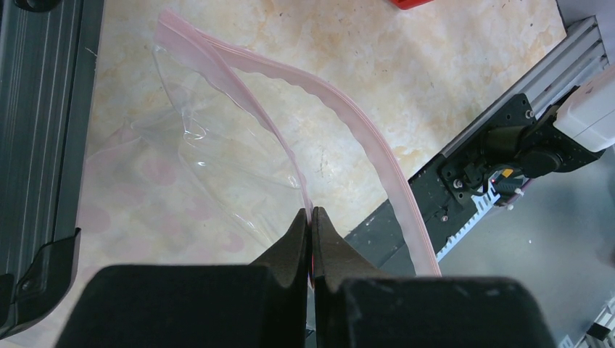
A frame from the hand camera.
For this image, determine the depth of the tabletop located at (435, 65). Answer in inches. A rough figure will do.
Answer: 17
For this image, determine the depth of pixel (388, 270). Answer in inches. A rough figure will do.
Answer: 17
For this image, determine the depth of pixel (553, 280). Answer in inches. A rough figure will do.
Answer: 22
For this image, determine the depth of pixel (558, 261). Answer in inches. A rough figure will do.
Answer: 22
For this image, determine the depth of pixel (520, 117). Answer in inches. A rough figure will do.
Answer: 19
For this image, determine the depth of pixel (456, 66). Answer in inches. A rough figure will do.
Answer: 17
